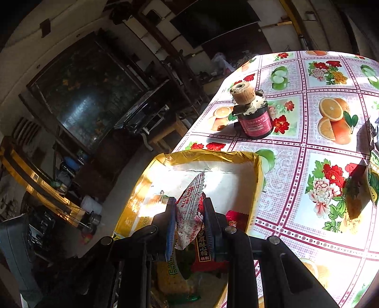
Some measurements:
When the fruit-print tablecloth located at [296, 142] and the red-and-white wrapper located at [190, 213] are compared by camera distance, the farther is the fruit-print tablecloth.
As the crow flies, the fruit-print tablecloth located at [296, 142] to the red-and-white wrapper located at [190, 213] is 7.2 inches.
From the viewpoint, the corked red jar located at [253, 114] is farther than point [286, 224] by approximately 2.6 inches.
